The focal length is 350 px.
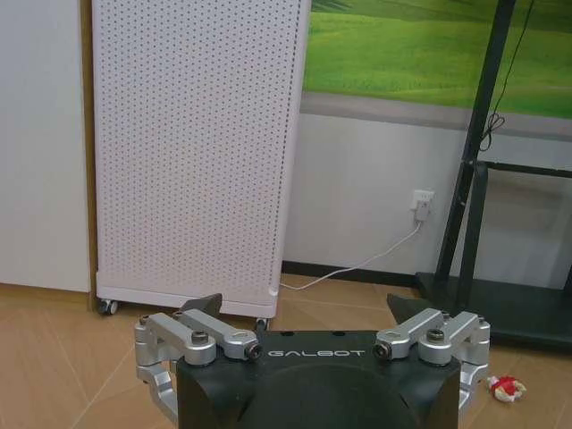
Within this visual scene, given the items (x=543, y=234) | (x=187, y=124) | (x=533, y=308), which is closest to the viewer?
(x=187, y=124)

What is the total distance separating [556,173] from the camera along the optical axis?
1.118 m

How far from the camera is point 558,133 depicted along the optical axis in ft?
4.549

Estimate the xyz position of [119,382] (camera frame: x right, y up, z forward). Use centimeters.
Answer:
(-40.3, -39.0, 83.7)

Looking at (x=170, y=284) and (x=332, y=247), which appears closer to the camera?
(x=170, y=284)

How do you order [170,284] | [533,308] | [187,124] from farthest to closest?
[533,308] → [170,284] → [187,124]

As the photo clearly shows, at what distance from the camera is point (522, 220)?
1.481 meters

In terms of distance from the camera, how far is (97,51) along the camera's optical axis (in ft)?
2.985

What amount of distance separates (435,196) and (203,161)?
98.9 centimetres

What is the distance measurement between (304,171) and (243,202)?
1.746ft

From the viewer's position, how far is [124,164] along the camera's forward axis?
0.981m

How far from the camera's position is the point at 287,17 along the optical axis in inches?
34.38

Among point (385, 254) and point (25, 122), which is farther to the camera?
point (385, 254)

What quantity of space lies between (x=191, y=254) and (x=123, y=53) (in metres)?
0.570

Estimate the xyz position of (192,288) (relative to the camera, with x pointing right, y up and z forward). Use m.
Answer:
(-0.287, -0.208, 1.066)

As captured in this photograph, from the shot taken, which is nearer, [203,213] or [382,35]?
[203,213]

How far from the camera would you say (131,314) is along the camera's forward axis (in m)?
1.117

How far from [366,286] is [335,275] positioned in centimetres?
14.2

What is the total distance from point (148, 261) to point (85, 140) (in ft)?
1.253

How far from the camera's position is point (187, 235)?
3.363ft

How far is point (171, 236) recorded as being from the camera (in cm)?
102.8

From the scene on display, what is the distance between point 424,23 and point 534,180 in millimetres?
771

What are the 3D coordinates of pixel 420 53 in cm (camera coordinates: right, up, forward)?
(50.7, 63.4, 133.2)
